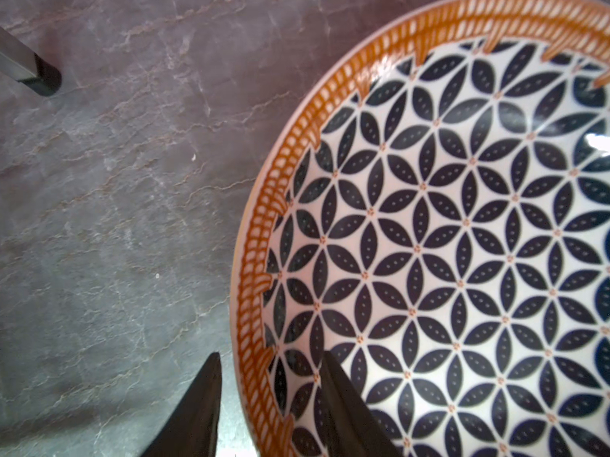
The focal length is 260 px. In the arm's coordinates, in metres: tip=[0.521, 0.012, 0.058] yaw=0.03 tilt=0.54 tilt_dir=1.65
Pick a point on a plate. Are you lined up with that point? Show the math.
Plate: at (461, 253)
Going straight down, the gripper lands at: (264, 369)
Error right in the image ≈ 0.090 m
Error up in the image ≈ 0.038 m
Image right, in the arm's axes = (cos(yaw), sin(yaw)) = (cos(0.03), sin(0.03)) = (1.000, 0.030)
Image up, in the arm's axes = (-sin(yaw), cos(yaw)) = (-0.030, 1.000)
Move = error right × image right + error up × image up = 0.090 × (1.000, 0.030) + 0.038 × (-0.030, 1.000) = (0.089, 0.041) m
Target = tip + move = (0.521, 0.012) + (0.089, 0.041) = (0.610, 0.053) m
Distance to move = √(0.089² + 0.041²) = 0.098 m
Lined up (within 0.02 m)? 0.098 ≥ 0.02, so no
